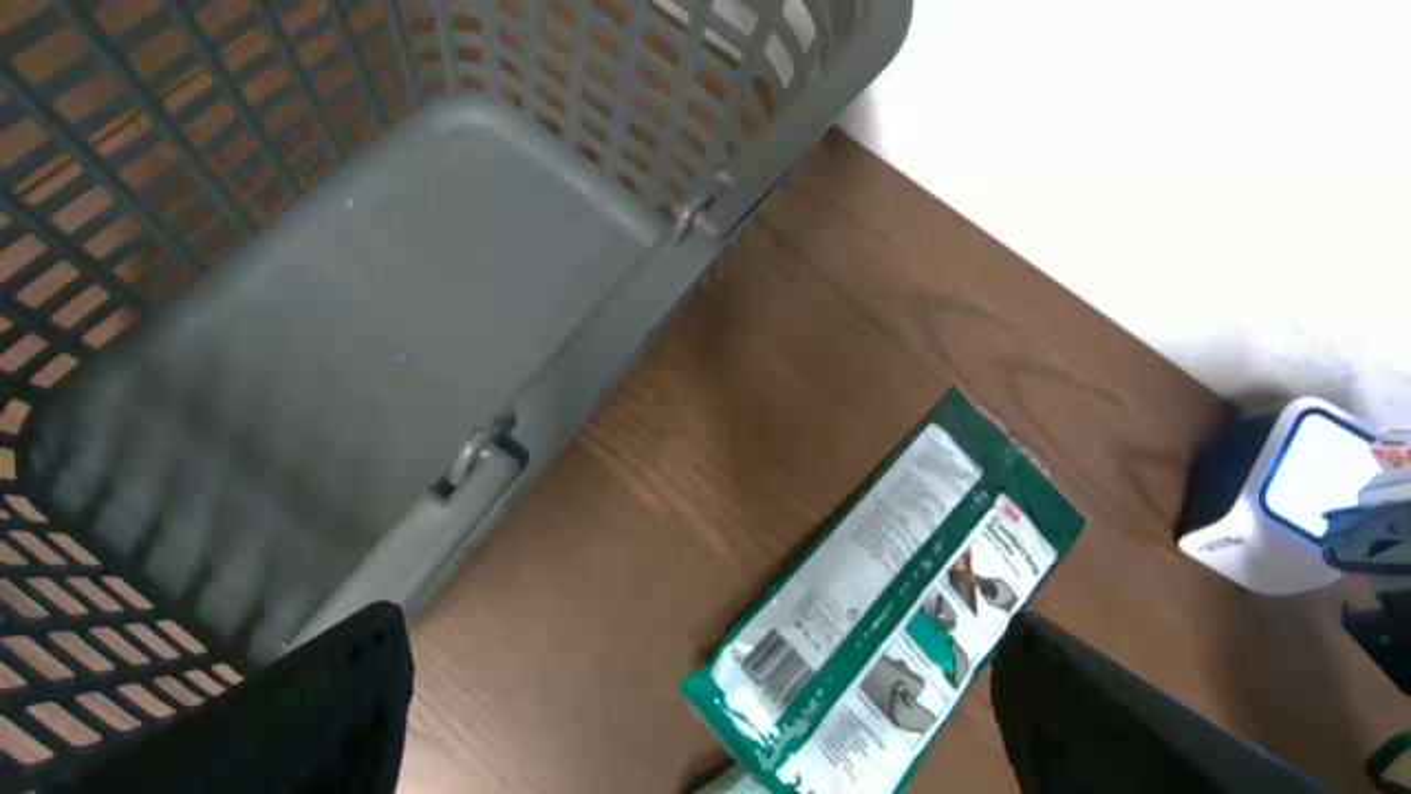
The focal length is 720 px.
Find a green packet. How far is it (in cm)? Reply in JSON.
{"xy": [825, 693], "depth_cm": 42.2}
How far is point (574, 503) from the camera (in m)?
0.46
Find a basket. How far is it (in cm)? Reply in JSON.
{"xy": [364, 323], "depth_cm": 46.6}
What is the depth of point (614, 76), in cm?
44.0
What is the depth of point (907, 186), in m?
0.60
